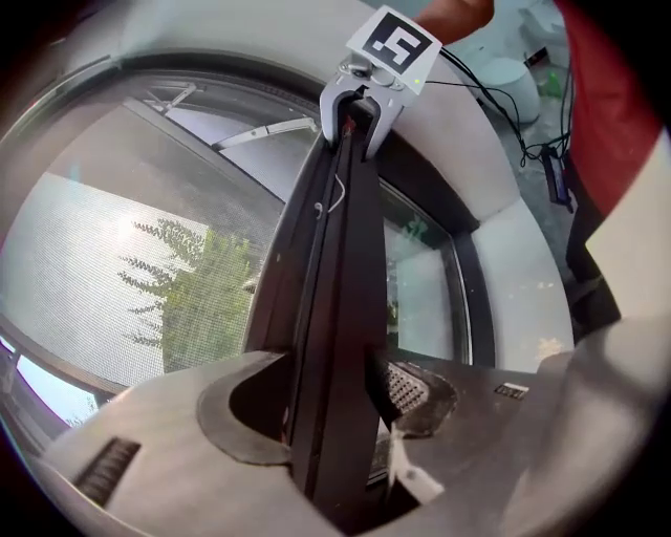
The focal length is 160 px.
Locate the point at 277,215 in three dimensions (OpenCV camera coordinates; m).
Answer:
(-0.215, -0.206, 0.571)

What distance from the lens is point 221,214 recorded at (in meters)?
0.408

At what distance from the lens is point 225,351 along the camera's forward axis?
0.345m

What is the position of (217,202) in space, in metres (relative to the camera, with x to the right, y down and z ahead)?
(-0.352, -0.201, 0.398)

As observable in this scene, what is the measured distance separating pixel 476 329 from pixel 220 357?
82.8cm

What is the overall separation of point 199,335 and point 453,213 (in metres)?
0.932

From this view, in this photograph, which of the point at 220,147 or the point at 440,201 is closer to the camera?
the point at 220,147

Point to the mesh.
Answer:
(94, 262)

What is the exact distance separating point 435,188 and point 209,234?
72.7 centimetres

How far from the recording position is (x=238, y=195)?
460 mm

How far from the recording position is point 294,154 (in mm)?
411

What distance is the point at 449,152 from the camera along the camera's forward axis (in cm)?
33.9

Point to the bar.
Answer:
(341, 262)

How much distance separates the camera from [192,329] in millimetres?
295

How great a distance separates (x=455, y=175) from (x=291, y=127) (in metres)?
0.514

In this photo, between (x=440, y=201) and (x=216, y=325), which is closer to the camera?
(x=216, y=325)

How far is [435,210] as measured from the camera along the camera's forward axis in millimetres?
536

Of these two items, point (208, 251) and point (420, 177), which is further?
point (420, 177)

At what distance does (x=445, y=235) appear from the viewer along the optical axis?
2.040ft
